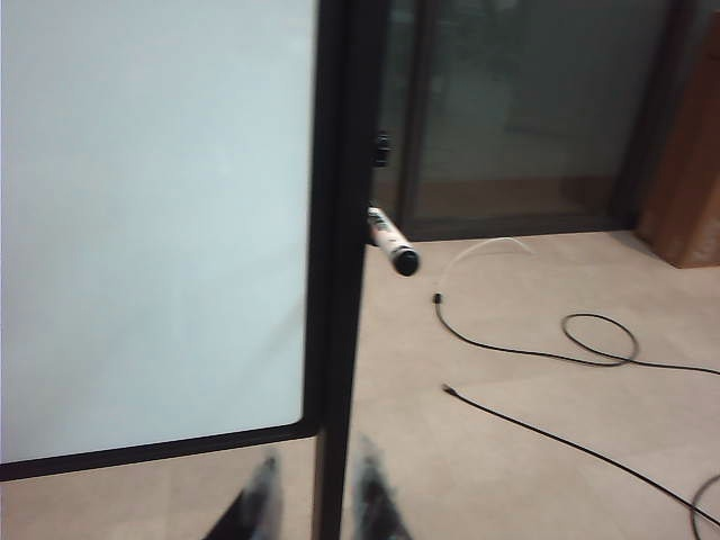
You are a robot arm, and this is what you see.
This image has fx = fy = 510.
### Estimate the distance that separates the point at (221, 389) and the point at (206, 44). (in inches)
About 8.8 in

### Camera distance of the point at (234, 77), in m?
About 0.265 m

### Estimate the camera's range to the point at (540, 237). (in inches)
About 93.3 in

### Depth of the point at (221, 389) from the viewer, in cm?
About 35.8 cm

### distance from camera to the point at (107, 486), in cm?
About 106.6 cm

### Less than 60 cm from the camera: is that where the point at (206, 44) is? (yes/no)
Yes

